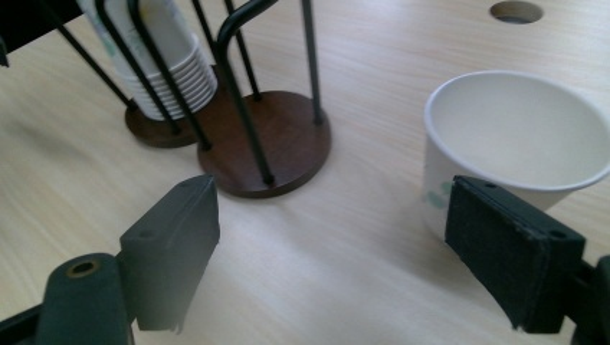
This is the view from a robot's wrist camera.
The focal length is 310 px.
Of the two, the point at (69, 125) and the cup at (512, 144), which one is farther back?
The point at (69, 125).
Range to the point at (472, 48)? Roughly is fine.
Around 30cm.
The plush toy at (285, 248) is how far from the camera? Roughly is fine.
I don't see the plush toy anywhere in the frame.
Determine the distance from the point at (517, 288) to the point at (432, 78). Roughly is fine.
Around 24cm.
